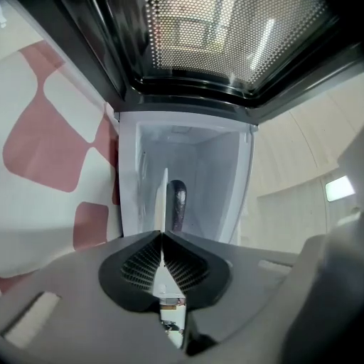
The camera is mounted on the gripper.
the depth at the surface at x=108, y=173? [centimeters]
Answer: 15.2
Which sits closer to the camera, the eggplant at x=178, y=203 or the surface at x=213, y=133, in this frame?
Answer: eggplant at x=178, y=203
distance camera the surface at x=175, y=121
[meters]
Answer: 0.156
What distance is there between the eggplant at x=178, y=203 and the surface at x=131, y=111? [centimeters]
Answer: 16.2
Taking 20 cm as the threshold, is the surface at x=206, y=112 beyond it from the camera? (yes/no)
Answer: no
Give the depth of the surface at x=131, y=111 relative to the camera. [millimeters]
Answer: 127
